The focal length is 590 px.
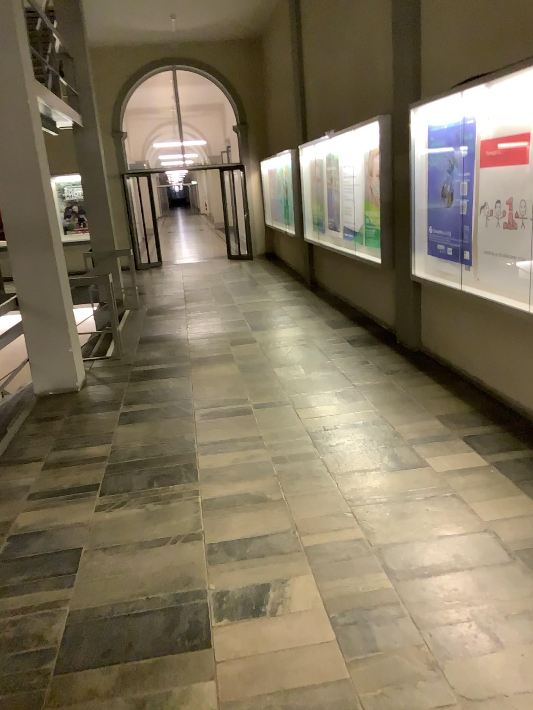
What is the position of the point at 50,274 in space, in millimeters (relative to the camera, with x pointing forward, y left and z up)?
(4973, 1823, 615)

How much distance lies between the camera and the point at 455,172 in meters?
4.43

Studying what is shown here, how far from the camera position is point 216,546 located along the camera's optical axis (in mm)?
2785

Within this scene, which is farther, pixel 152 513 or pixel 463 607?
pixel 152 513

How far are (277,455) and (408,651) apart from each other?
1727 millimetres

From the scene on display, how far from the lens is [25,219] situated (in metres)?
4.89

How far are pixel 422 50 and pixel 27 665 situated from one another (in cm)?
506

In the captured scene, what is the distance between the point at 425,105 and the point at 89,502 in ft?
12.7

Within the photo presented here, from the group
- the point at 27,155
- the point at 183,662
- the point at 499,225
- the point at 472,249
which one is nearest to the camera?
the point at 183,662

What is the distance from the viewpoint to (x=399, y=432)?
387 cm

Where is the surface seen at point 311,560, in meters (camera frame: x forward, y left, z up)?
(2.62, -0.20, -0.95)

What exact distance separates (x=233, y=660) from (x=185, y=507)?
1.14m

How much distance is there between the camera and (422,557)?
8.44 ft

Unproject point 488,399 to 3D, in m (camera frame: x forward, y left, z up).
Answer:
(4.21, -1.60, -0.37)

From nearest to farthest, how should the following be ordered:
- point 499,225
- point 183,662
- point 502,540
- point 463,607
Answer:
point 183,662 → point 463,607 → point 502,540 → point 499,225

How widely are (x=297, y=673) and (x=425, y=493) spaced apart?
135 centimetres

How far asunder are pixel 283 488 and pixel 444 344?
2.36 meters

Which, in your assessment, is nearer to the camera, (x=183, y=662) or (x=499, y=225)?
(x=183, y=662)

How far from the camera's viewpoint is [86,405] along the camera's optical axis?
4.82 meters

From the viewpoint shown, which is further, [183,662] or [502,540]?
[502,540]

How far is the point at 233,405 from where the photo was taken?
4.56 metres

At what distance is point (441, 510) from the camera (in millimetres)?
2924

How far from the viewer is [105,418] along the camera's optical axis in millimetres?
4508
